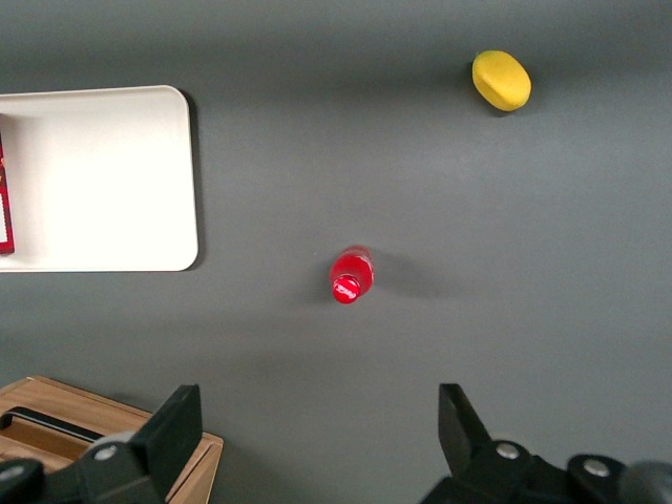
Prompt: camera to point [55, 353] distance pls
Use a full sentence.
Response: The z-distance from the camera to point [55, 353] is 64.6 cm.

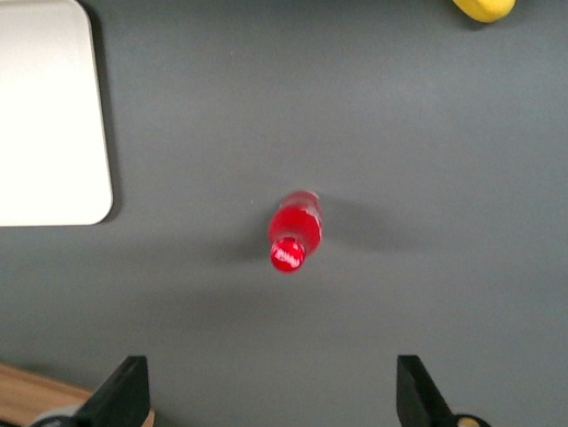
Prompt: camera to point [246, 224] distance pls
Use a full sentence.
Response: The z-distance from the camera to point [246, 224] is 52.1 cm.

